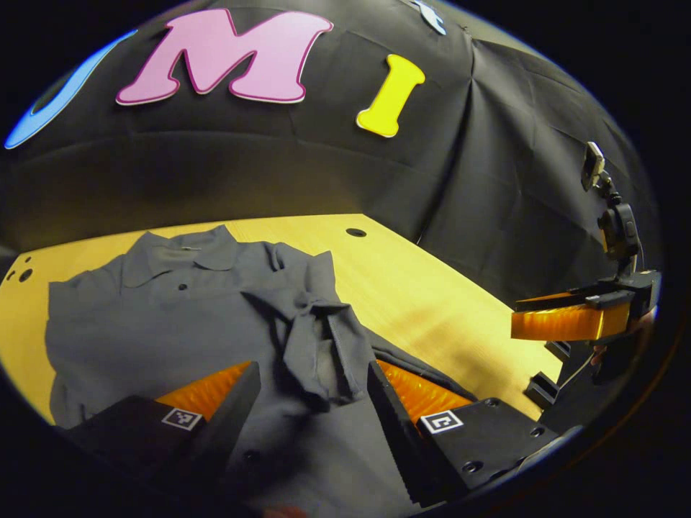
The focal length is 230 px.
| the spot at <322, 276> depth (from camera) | 345 mm |
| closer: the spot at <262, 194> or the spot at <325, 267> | the spot at <325, 267> |
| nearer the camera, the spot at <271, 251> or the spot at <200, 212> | the spot at <271, 251> |
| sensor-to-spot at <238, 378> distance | 98 mm |
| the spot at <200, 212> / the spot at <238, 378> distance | 462 mm |
